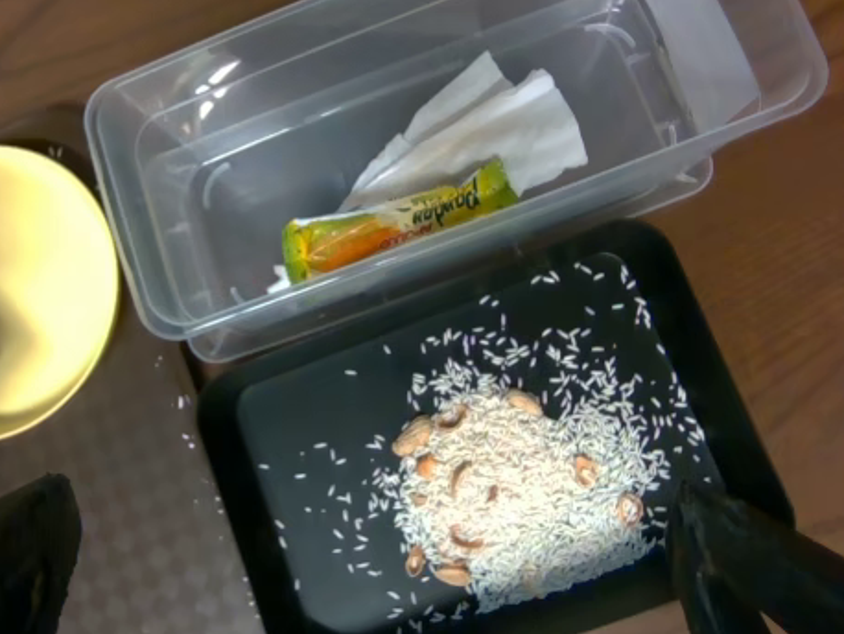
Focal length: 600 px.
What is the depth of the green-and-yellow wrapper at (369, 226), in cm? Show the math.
Real size ≈ 13.2 cm
Opposite edges: (284, 255), (507, 180)
Size in pixels = √((507 - 284)² + (255 - 180)²) = 235 px
Distance = focal length · real size / size in pixels = 600 · 13.2 / 235 = 33.7 cm
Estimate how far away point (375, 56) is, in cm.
34.0
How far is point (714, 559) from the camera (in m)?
0.082
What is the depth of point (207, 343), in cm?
36.4
